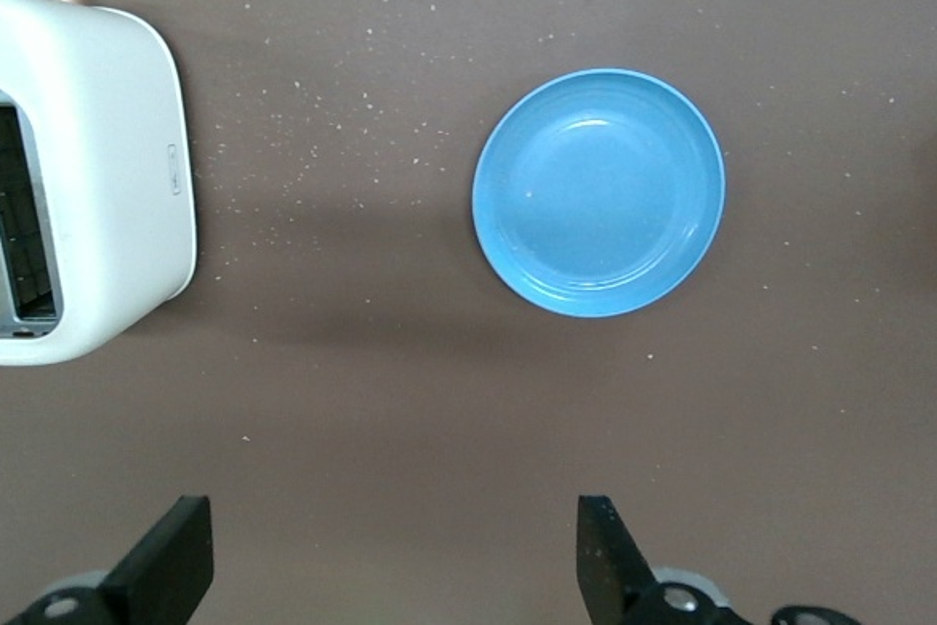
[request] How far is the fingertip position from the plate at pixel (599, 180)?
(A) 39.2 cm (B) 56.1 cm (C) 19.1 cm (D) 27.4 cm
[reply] A
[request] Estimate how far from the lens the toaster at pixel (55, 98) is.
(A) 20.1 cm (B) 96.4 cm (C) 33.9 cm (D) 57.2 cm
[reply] C
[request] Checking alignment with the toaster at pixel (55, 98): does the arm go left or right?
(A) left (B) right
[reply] A
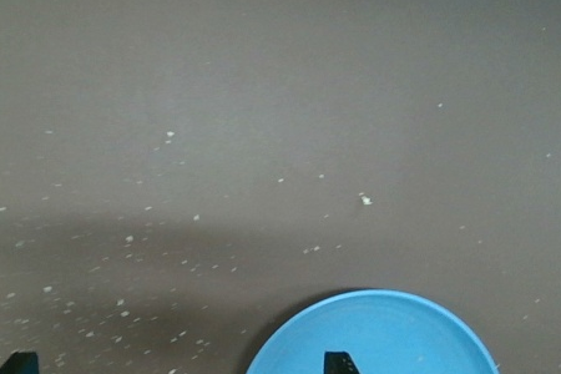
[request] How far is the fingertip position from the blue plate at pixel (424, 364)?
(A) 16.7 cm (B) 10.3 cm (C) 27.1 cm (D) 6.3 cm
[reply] C
